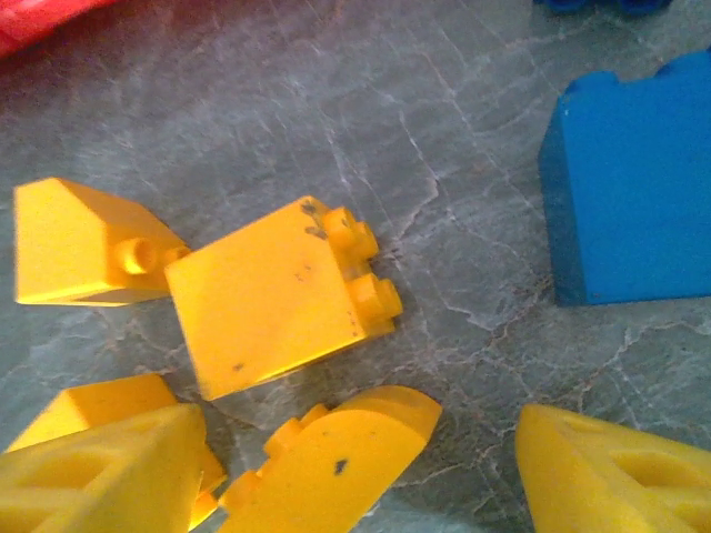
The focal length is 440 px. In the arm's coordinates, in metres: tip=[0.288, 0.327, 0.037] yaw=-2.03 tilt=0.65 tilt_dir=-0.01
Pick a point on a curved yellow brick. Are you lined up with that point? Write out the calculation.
Curved yellow brick: at (333, 455)
Going straight down, the gripper lands at: (361, 426)
Gap right in the image: about -0.002 m
Gap up in the image: about -0.003 m
Image right, in the arm's axes = (cos(yaw), sin(yaw)) = (cos(-2.03), sin(-2.03)) = (-0.443, -0.896)
Image up, in the arm's axes = (-sin(yaw), cos(yaw)) = (0.896, -0.443)
Move = gap right * image right + gap up * image up = -0.002 * (-0.443, -0.896) + (-0.003) * (0.896, -0.443) = (-0.002, 0.003) m
Goal = tip + move = (0.288, 0.327) + (-0.002, 0.003) = (0.286, 0.330) m
Distance to move = sqrt((-0.002)^2 + 0.003^2) = 0.004 m
Lined up (within 0.02 m)? 0.004 < 0.02, so yes
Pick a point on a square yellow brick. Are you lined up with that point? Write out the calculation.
Square yellow brick: at (272, 300)
Going straight down, the gripper lands at: (361, 426)
Gap right in the image: about -0.016 m
Gap up in the image: about 0.027 m
Image right, in the arm's axes = (cos(yaw), sin(yaw)) = (cos(-2.03), sin(-2.03)) = (-0.443, -0.896)
Image up, in the arm's axes = (-sin(yaw), cos(yaw)) = (0.896, -0.443)
Move = gap right * image right + gap up * image up = -0.016 * (-0.443, -0.896) + 0.027 * (0.896, -0.443) = (0.031, 0.002) m
Goal = tip + move = (0.288, 0.327) + (0.031, 0.002) = (0.319, 0.329) m
Distance to move = sqrt(0.031^2 + 0.002^2) = 0.031 m
Lined up (within 0.02 m)? 0.031 >= 0.02, so no
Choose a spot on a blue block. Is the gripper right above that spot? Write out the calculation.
Blue block: at (628, 205)
Going straight down, the gripper lands at: (361, 426)
Gap right in the image: about 0.051 m
Gap up in the image: about 0.042 m
Image right, in the arm's axes = (cos(yaw), sin(yaw)) = (cos(-2.03), sin(-2.03)) = (-0.443, -0.896)
Image up, in the arm's axes = (-sin(yaw), cos(yaw)) = (0.896, -0.443)
Move = gap right * image right + gap up * image up = 0.051 * (-0.443, -0.896) + 0.042 * (0.896, -0.443) = (0.015, -0.064) m
Goal = tip + move = (0.288, 0.327) + (0.015, -0.064) = (0.303, 0.263) m
Distance to move = sqrt(0.015^2 + (-0.064)^2) = 0.066 m
Lined up (within 0.02 m)? 0.066 >= 0.02, so no
